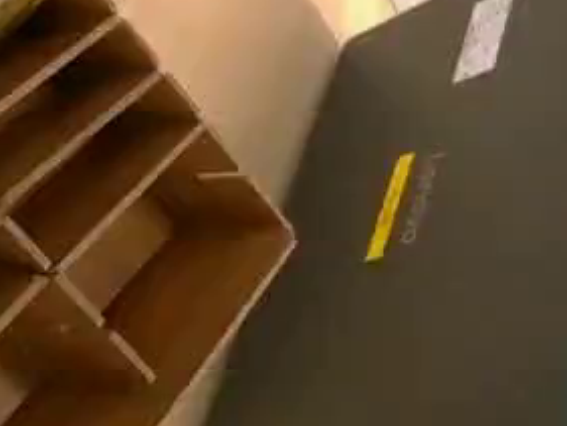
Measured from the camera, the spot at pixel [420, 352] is 421 millimetres away.
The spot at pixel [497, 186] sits 450 millimetres from the camera.
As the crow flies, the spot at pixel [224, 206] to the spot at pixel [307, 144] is 201 millimetres.
